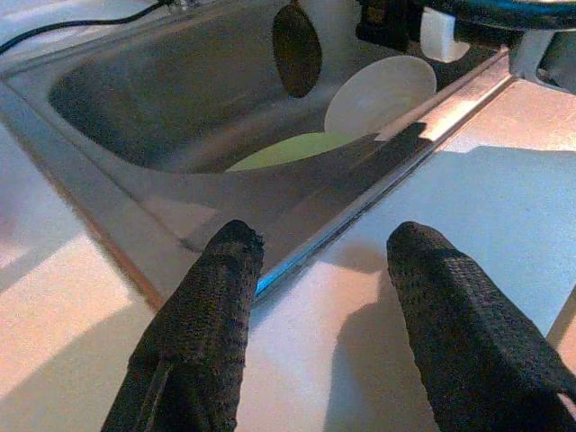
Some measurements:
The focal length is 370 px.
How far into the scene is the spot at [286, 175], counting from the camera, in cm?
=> About 16.5 cm
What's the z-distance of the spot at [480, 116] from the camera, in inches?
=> About 7.4 in
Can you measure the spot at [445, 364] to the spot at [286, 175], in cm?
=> About 11.3 cm
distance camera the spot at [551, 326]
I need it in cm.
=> About 9.9 cm
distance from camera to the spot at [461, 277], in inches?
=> About 2.7 in
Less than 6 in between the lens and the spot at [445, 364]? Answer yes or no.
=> Yes
